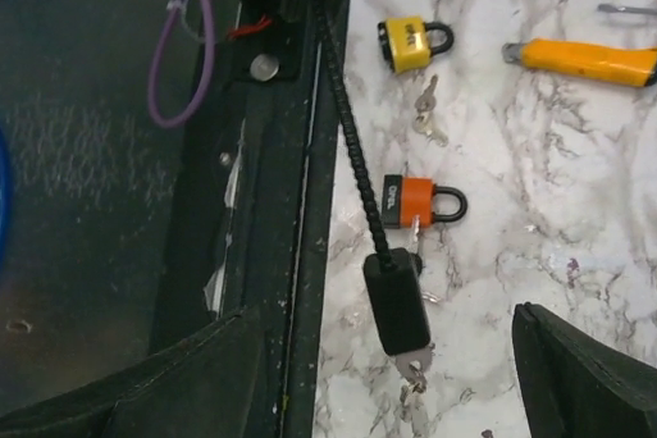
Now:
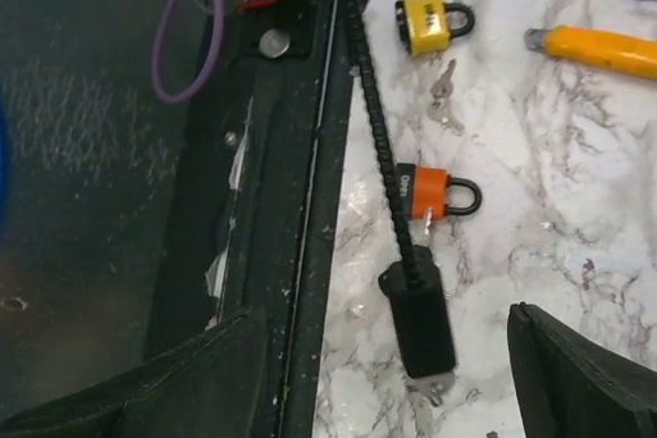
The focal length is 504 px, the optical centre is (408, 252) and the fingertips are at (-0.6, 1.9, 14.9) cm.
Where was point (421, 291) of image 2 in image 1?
[395, 274]
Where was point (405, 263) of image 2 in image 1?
[379, 254]
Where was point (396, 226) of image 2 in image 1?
[371, 225]
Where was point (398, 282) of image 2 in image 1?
[373, 268]
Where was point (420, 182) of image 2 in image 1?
[407, 192]
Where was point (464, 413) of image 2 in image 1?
[458, 412]
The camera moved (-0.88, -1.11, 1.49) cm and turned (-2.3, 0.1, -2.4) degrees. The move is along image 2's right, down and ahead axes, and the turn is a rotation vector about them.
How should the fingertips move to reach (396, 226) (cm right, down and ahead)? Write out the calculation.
Same point in image 1: (371, 225)
Lens distortion: small
With the camera's turn undone = (371, 225) rotated by (2.3, -0.1, 2.4) degrees = (372, 203)
Parallax in x = 372 − 396 = -24 px
Pixels from centre = 372 − 408 = -36 px
Depth = (focal length × move right − pixels from centre × move ahead) / parallax = (504 × (-0.88) − (-36) × 1.49) / (-24) = (-443.52 − (-53.64)) / (-24) = -389.88 / (-24) = 16.2 cm
Right of the camera = (x − centre x) × depth / focal length = (396 − 408) × 16.2 / 504 = -0.4 cm
Down from the camera = (y − centre y) × depth / focal length = (226 − 252) × 16.2 / 504 = -0.8 cm
Offset = (right, down, depth) − fingertips = (-0.4, -0.8, 16.2) − (-0.6, 1.9, 14.9) = (0.2, -2.7, 1.3) cm
Would closing now pinch that exact spot? no
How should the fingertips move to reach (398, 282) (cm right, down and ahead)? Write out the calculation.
Same point in image 1: (373, 268)
Lens distortion: small
With the camera's turn undone = (373, 268) rotated by (2.3, -0.1, 2.4) degrees = (372, 246)
Parallax in y = 246 − 282 = -36 px
Pixels from centre = 246 − 252 = -6 px
Depth = (focal length × move down − pixels from centre × move ahead) / parallax = (504 × (-1.11) − (-6) × 1.49) / (-36) = (-559.44 − (-8.94)) / (-36) = -550.5 / (-36) = 15.3 cm
Right of the camera = (x − centre x) × depth / focal length = (398 − 408) × 15.3 / 504 = -0.3 cm
Down from the camera = (y − centre y) × depth / focal length = (282 − 252) × 15.3 / 504 = 0.9 cm
Offset = (right, down, depth) − fingertips = (-0.3, 0.9, 15.3) − (-0.6, 1.9, 14.9) = (0.3, -1.0, 0.4) cm
Would closing now pinch that exact spot? maybe
